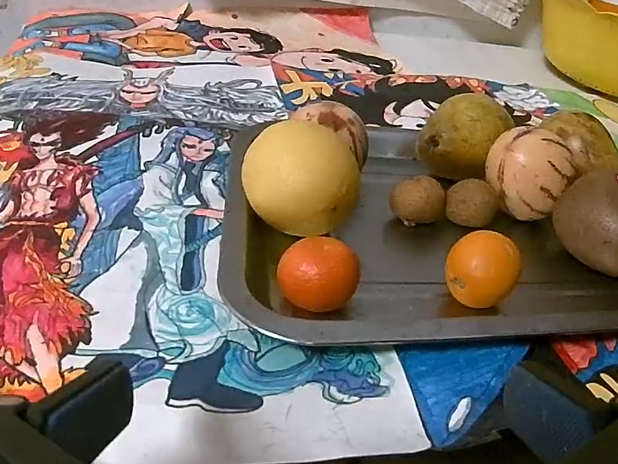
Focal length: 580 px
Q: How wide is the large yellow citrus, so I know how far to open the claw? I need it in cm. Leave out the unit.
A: 6
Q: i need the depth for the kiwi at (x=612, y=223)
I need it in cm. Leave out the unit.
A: 27
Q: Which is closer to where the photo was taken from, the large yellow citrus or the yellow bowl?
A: large yellow citrus
